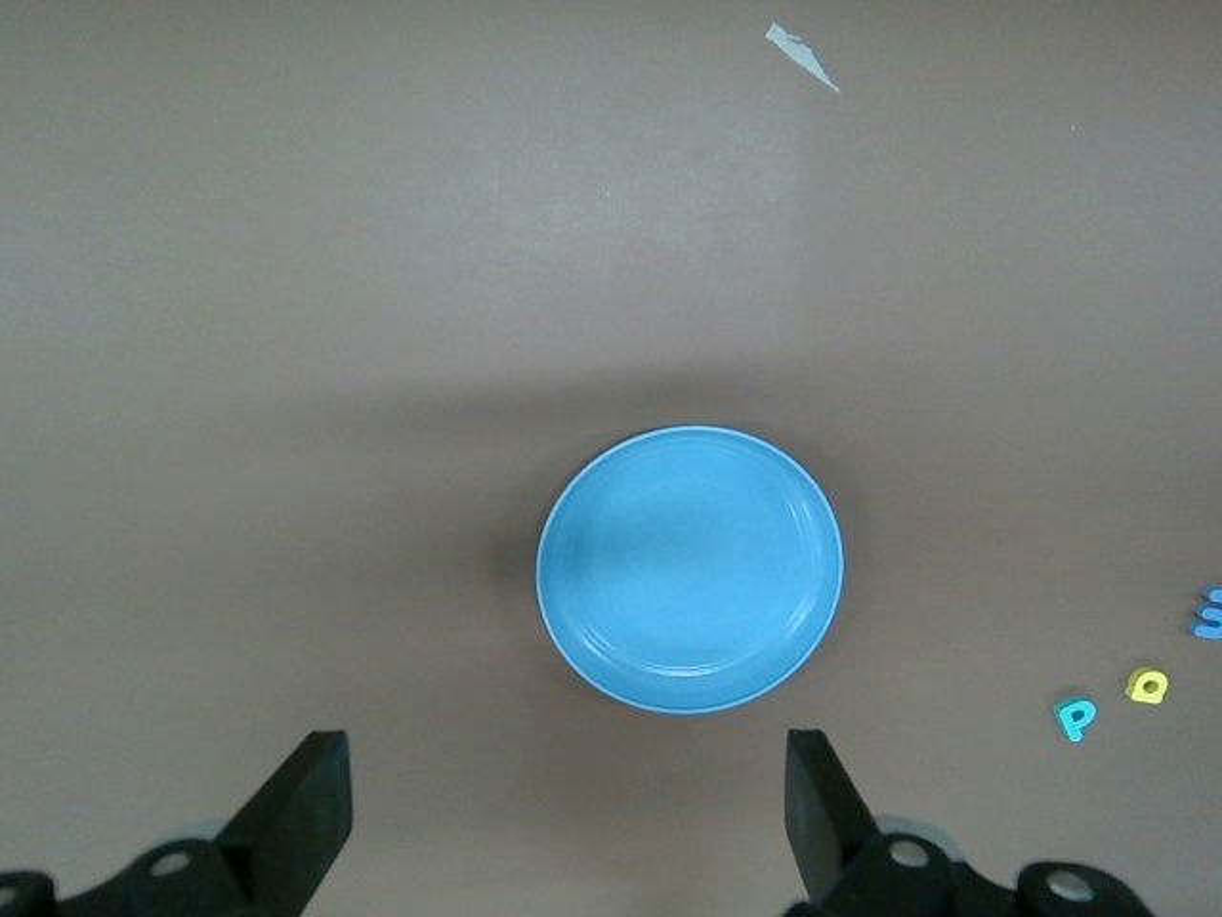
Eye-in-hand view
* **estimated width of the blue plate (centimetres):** 19.7
